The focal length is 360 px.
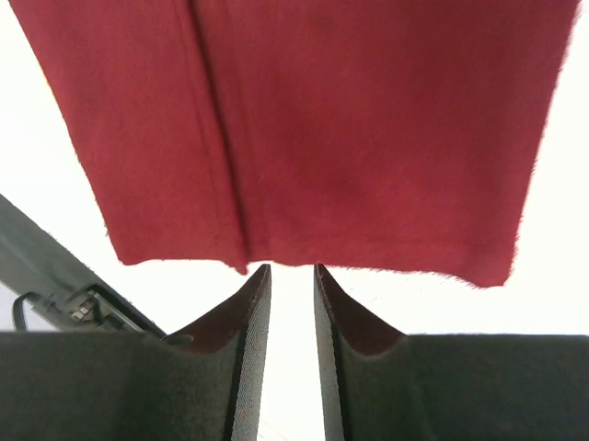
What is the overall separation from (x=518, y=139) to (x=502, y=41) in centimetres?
4.2

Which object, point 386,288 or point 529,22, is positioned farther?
point 386,288

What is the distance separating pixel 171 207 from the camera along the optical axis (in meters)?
0.23

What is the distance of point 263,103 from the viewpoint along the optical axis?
6.90 inches

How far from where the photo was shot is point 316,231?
21.0cm

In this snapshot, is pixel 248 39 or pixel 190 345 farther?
pixel 248 39

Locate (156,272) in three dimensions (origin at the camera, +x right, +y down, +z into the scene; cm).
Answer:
(-10.6, 3.7, 27.8)

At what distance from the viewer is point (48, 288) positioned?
33.1 centimetres

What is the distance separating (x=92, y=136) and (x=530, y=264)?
0.25 meters

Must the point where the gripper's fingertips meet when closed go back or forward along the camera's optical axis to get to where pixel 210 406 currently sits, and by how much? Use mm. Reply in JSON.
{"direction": "back", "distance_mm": 92}

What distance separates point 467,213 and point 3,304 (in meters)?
0.44

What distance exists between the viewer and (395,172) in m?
0.18

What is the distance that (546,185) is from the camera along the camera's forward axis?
0.541 ft

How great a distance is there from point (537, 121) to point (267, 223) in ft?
0.47

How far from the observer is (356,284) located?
9.13 inches

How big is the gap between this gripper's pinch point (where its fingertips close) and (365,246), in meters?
0.07

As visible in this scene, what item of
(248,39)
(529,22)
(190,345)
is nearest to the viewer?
(190,345)

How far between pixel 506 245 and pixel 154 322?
0.927 ft

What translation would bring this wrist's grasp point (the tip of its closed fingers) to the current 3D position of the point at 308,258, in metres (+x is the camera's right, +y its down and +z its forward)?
(0.010, 0.002, 0.073)

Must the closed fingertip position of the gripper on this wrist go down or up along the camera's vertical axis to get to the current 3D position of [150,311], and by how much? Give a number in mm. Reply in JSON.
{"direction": "down", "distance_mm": 57}

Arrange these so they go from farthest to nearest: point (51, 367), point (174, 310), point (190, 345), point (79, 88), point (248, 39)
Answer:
point (174, 310) > point (79, 88) > point (248, 39) > point (190, 345) > point (51, 367)

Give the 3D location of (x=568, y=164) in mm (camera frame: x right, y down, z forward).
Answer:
(120, -26, 157)

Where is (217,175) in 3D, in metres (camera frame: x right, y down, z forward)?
(-0.044, -0.028, 0.206)

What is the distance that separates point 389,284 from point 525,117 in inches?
4.62

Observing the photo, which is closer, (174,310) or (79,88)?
(79,88)

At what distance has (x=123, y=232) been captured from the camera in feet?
0.80

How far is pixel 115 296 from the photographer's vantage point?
31.7cm
